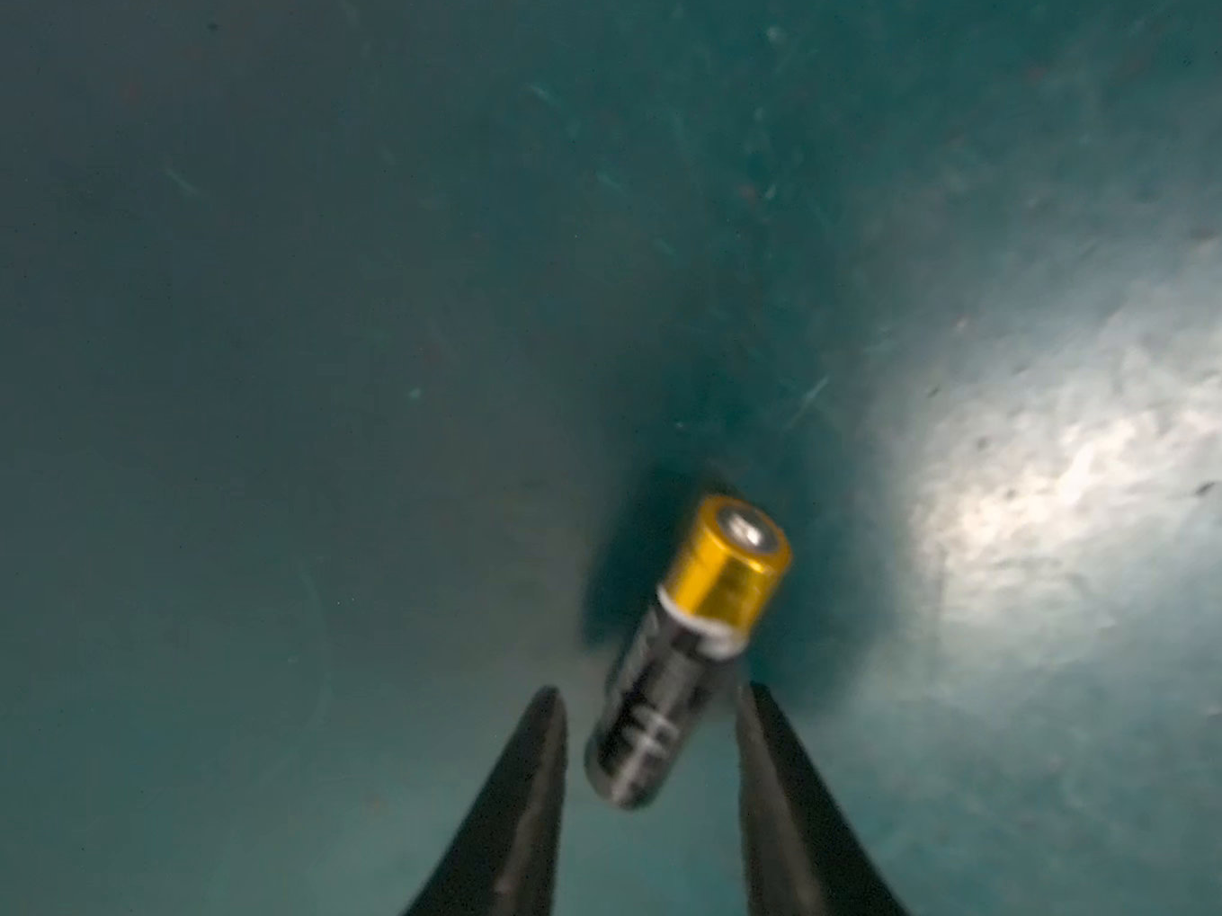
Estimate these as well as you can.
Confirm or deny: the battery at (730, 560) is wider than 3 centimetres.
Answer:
No
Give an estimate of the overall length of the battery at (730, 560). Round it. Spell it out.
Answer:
Five centimetres
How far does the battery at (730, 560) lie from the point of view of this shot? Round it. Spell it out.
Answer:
Eight centimetres
